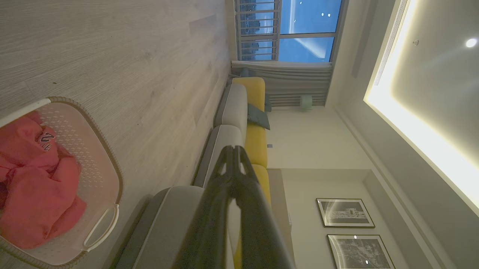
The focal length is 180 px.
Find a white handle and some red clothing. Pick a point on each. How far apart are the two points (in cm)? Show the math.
White handle: at (87, 247), depth ≈ 36.9 cm
Red clothing: at (43, 208), depth ≈ 30.8 cm
Difference in the image plane ≈ 11.1 cm
Depth difference = 36.9 − 30.8 = 6.1 cm
Distance = √(difference in the image plane² + depth difference²) = √(11.1² + 6.1²) = 12.7 cm
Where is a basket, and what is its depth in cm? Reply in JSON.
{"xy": [64, 116], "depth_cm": 36.6}
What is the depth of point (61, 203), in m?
0.346
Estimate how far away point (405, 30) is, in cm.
276.4
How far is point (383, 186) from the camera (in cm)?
252.8
